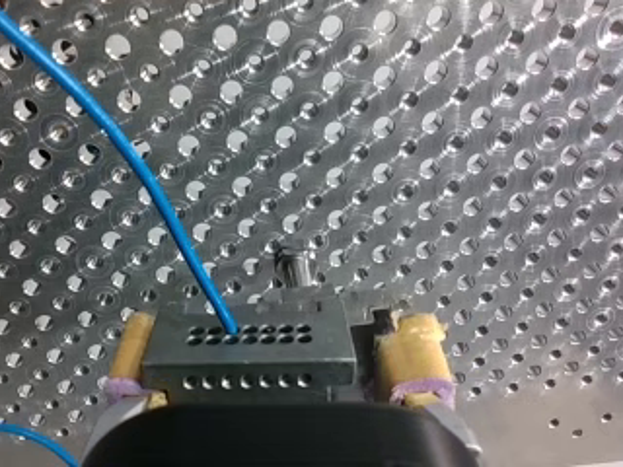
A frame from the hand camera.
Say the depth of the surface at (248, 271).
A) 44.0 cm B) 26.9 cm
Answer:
B
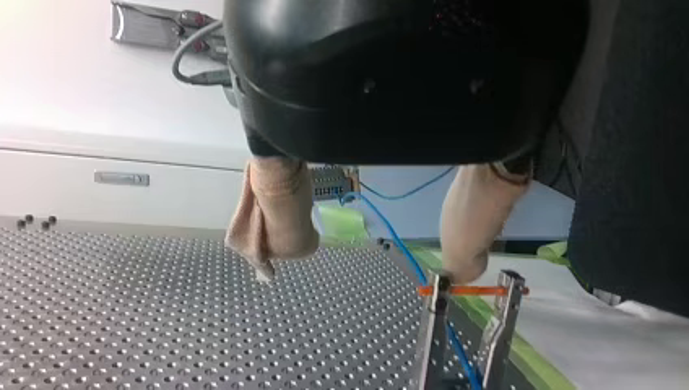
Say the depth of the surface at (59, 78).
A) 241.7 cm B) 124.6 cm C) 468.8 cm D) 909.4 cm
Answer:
B
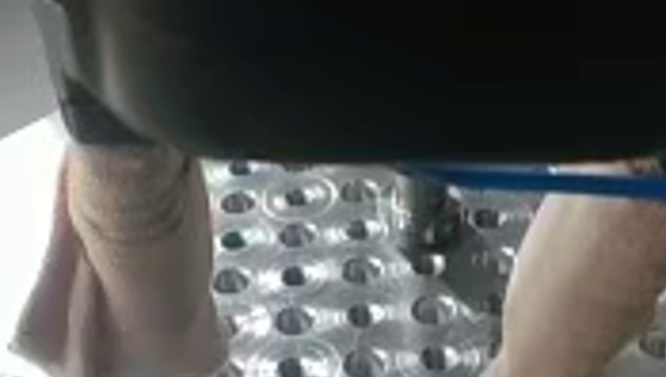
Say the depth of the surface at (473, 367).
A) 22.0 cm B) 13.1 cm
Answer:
A
